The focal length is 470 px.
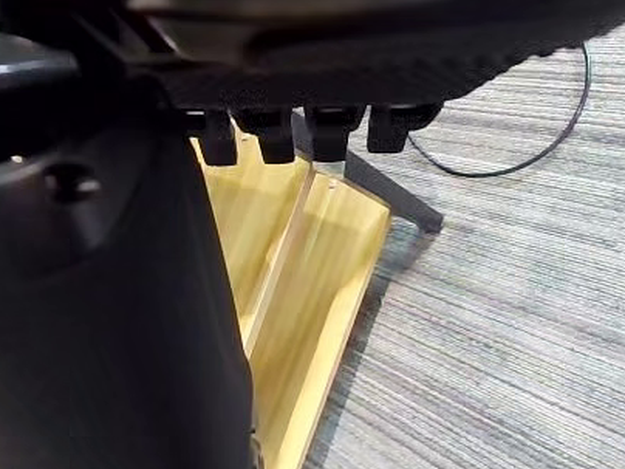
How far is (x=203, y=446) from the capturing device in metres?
0.06

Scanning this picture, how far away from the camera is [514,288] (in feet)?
1.87

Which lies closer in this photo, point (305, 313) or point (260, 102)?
point (260, 102)

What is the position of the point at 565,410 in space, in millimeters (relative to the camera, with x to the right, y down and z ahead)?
(267, 187, 525)

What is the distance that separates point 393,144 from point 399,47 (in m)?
0.07

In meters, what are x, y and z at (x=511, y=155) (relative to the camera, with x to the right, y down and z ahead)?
(0.245, -0.099, 0.597)

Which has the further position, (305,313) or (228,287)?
(305,313)

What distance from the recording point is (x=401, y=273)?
2.125 ft

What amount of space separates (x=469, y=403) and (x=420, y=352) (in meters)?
0.08

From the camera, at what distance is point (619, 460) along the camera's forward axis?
0.49 meters

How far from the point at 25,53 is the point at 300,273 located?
493 millimetres

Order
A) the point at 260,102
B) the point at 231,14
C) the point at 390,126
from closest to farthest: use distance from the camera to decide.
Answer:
the point at 231,14
the point at 260,102
the point at 390,126

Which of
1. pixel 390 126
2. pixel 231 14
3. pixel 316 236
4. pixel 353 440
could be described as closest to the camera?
pixel 231 14

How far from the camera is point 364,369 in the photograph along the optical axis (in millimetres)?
650

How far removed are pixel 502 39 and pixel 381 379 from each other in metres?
0.62

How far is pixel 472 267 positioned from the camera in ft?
1.97

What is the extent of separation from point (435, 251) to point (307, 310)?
0.20 meters

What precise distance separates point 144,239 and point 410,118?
6.9 centimetres

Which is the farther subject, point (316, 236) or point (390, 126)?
point (316, 236)

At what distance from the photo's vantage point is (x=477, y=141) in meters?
0.62

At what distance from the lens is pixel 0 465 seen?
0.05 meters

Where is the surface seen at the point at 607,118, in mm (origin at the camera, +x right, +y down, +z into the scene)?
(331, -132, 550)

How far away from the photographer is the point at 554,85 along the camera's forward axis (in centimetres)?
58.5
